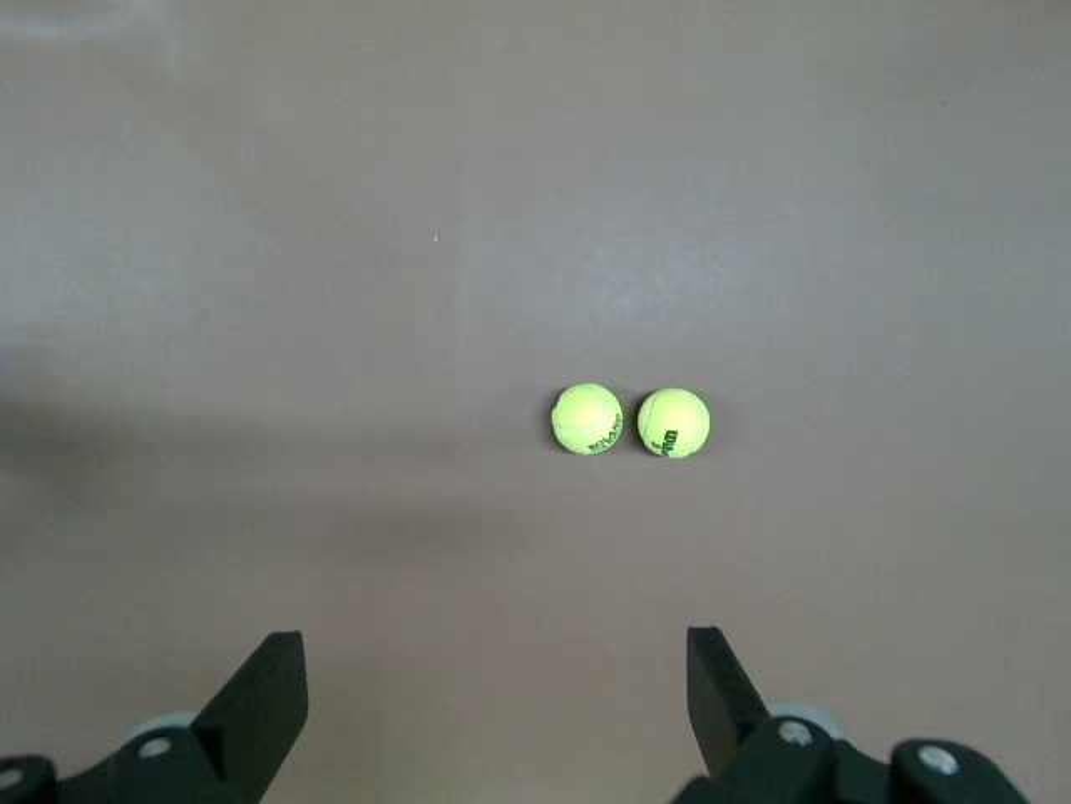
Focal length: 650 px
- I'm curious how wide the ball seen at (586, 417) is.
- ~6.5cm.
